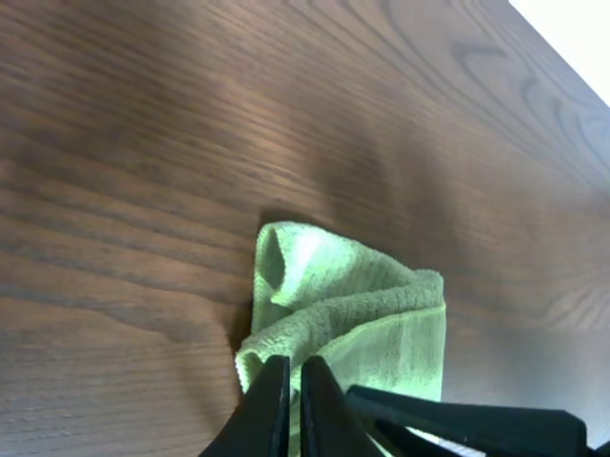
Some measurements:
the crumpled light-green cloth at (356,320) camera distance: 9in
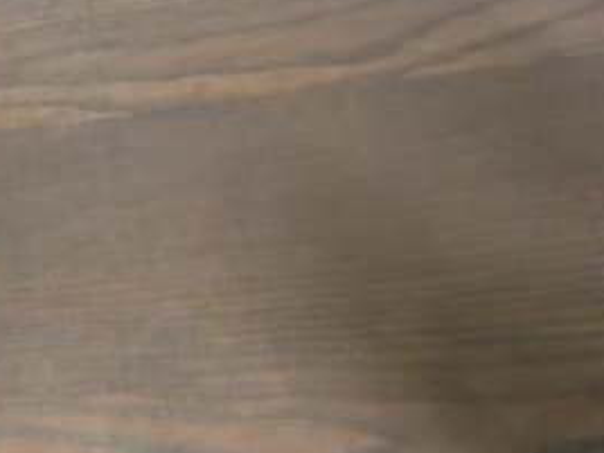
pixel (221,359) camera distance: 12in
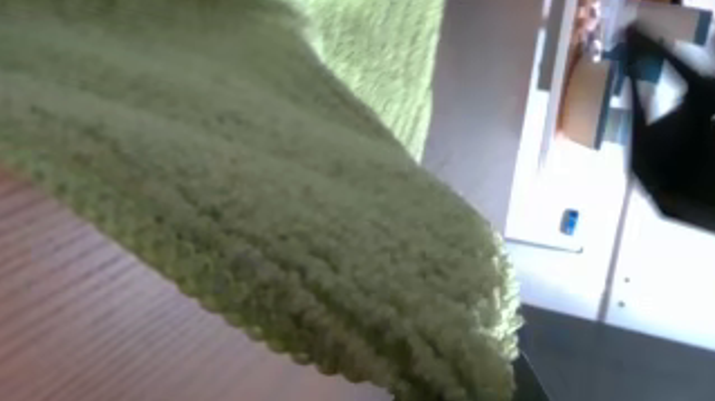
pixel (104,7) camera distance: 7in
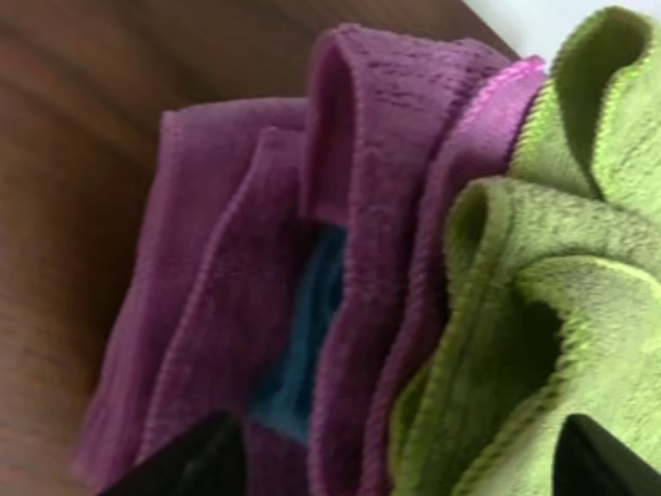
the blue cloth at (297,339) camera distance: 6in
